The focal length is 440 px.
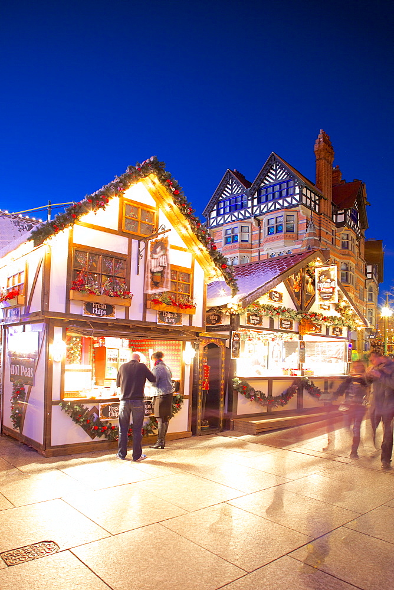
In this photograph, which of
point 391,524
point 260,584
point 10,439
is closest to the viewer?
point 260,584

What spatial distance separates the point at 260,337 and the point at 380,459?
573 centimetres

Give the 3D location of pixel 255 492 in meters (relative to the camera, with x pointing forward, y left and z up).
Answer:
(6.71, -0.88, -2.98)

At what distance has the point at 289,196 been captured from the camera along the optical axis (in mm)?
38188

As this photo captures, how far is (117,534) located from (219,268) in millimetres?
7597

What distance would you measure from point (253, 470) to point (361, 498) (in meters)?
2.01

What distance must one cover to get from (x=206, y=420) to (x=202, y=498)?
5.52 m

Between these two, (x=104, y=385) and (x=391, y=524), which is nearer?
(x=391, y=524)

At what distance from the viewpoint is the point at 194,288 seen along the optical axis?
11539 mm

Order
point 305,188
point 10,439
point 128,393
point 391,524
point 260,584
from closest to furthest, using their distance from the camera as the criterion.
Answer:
point 260,584, point 391,524, point 128,393, point 10,439, point 305,188

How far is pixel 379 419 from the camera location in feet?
28.5

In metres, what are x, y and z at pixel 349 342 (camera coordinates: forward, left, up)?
(17.45, -5.99, -1.86)

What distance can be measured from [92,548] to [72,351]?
6.67 metres

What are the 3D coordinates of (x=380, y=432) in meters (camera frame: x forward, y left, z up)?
(11.91, -4.92, -3.68)

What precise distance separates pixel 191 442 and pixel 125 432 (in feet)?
8.19

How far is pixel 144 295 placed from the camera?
10320 millimetres

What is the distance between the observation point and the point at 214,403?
12109 mm

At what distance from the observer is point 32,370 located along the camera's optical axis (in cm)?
945

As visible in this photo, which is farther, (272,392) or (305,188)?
(305,188)

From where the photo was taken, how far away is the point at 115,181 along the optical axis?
9.48m

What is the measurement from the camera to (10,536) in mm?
4840

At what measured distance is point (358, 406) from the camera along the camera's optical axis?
9.00 meters

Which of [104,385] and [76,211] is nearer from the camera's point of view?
[76,211]
